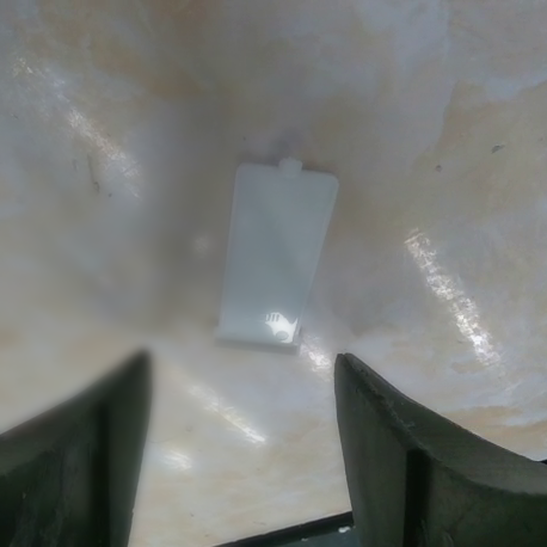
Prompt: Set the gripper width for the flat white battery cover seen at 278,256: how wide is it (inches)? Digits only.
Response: 1.0

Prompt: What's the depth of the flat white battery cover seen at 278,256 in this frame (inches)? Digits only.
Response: 5.4

